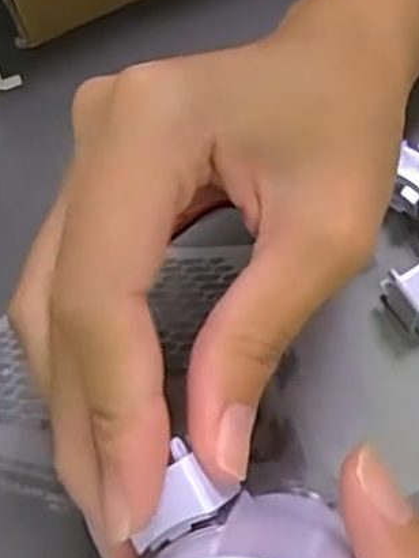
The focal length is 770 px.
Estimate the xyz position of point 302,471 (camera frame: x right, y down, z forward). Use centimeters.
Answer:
(2.6, 5.3, 22.6)

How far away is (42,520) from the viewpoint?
226 mm

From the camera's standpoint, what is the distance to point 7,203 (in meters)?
0.28

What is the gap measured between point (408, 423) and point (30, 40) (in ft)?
0.66

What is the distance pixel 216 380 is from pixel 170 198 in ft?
0.14

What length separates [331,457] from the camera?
0.748ft

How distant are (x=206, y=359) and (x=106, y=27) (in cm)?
18.8

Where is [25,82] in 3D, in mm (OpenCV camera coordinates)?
(-73, -79, 299)

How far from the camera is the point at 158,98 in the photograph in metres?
0.16

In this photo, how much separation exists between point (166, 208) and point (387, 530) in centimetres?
7.3

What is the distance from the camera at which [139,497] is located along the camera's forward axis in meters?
0.15

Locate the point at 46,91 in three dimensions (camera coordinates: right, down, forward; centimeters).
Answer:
(-6.4, -7.4, 29.5)

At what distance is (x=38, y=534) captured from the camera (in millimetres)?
225

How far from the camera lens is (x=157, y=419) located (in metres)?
0.15

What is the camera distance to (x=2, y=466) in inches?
9.18

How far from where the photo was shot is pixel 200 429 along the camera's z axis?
166 millimetres
